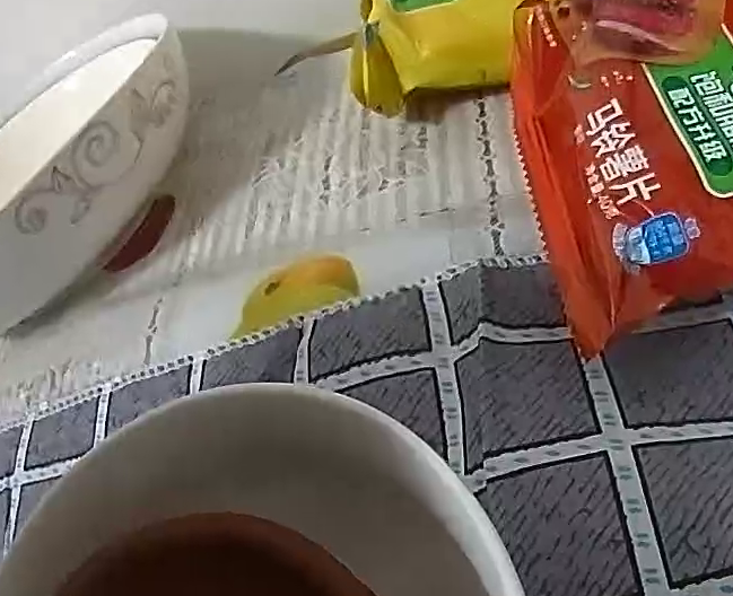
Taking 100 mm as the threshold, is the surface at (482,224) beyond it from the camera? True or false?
true

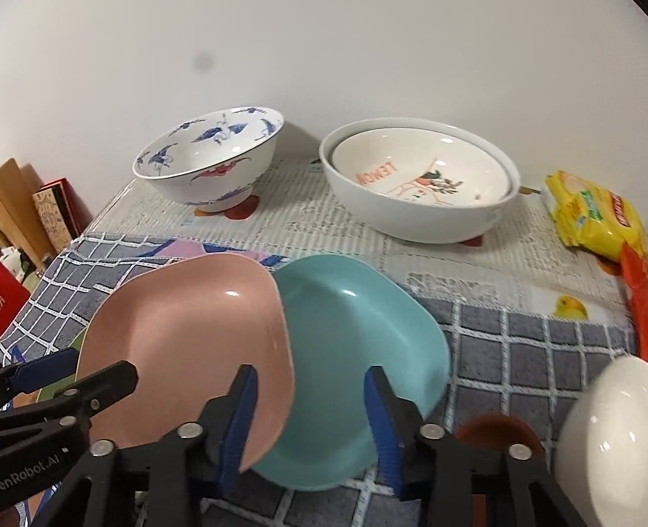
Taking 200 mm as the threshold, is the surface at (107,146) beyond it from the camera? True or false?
true

